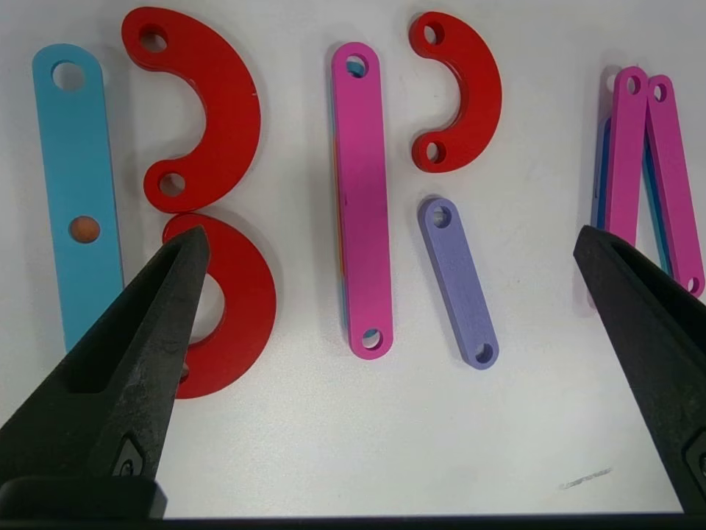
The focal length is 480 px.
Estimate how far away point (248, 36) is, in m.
0.18
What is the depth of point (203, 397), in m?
0.19
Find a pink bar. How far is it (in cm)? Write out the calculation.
Position in the image: (358, 100)
Edges: (353, 42), (371, 358)
Apparent span = √((371 − 353)² + (358 − 42)²) = 317 px
True span ≈ 13.2 cm
Distance = focal length × true span ÷ apparent span = 480 × 13.2 ÷ 317 = 20.0 cm
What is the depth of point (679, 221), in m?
0.26
